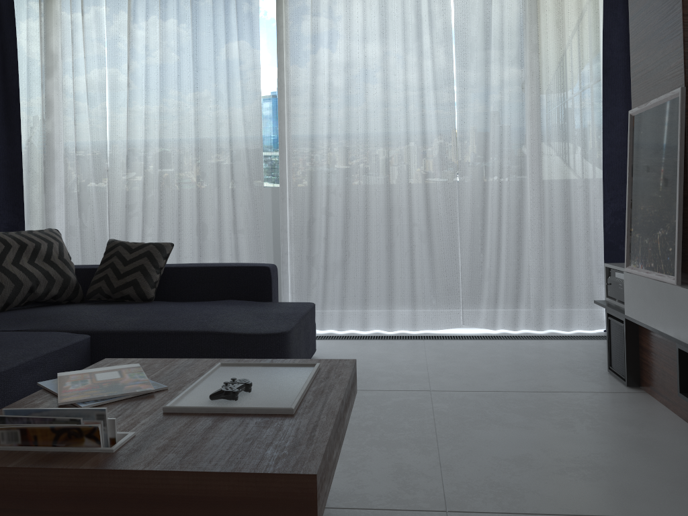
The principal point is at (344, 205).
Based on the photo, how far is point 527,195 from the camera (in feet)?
12.5

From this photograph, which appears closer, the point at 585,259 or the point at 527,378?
the point at 527,378

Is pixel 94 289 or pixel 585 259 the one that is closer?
pixel 94 289

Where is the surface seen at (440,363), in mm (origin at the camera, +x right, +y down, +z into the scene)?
(499, 819, 3073)

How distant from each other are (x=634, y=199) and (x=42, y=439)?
2330 millimetres

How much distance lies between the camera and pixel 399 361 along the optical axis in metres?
3.13

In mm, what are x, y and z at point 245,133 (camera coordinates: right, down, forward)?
(-669, -487, 4033)

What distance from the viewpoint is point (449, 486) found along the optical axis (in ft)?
5.54

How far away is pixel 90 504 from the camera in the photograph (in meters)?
1.05

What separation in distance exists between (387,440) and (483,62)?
2.57 metres

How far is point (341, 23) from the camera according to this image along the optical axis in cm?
397

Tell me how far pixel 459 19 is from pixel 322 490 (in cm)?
337

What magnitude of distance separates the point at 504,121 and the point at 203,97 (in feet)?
6.66

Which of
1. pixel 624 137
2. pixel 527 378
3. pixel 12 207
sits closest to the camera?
pixel 527 378

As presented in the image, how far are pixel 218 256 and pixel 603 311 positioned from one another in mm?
2552

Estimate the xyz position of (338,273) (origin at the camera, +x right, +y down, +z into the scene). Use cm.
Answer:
(-3, 46, 393)

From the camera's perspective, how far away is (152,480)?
3.41 ft

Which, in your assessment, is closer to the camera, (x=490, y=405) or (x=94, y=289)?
(x=490, y=405)

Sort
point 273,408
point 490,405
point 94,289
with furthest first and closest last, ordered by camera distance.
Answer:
point 94,289, point 490,405, point 273,408

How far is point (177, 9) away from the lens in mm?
4100

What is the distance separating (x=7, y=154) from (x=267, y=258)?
1.97 metres

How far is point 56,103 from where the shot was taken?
166 inches

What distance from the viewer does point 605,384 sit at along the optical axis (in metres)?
2.63
